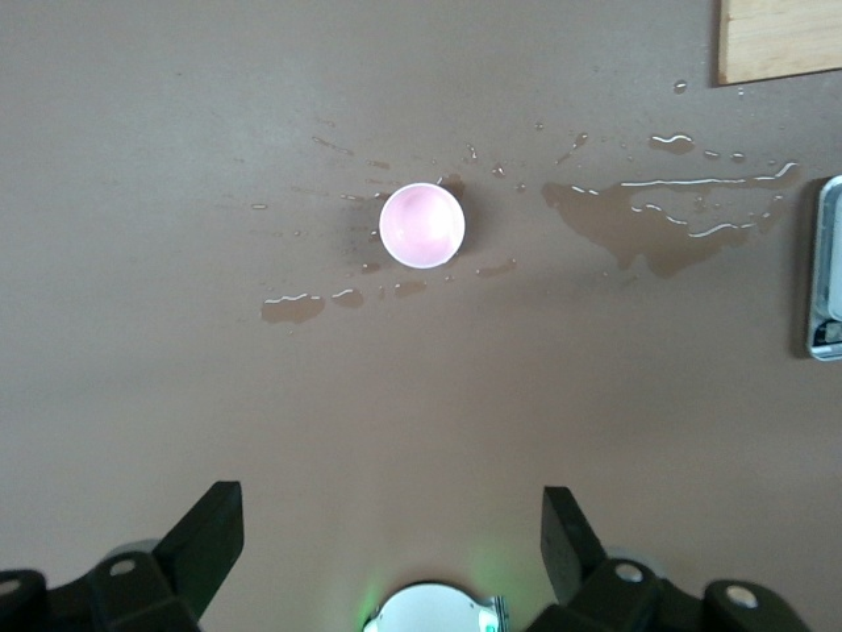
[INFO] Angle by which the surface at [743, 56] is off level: 2 degrees
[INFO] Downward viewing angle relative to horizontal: 72 degrees
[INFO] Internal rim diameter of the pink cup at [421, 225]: 0.068 metres
